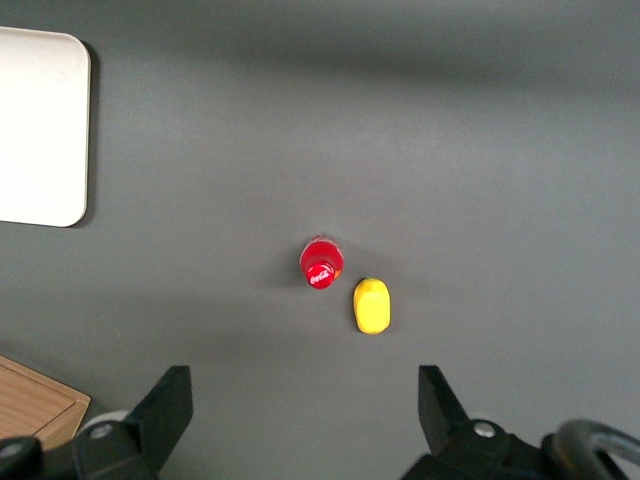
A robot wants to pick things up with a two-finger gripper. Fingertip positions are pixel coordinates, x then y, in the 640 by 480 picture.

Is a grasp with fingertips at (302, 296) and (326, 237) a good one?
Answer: Yes

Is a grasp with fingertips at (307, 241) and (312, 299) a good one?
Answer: Yes

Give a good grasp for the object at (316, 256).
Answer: [[293, 280], [345, 253]]

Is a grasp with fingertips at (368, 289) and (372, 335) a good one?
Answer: No

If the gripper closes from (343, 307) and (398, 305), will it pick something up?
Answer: Yes

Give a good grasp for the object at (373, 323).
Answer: [[347, 303], [394, 302]]

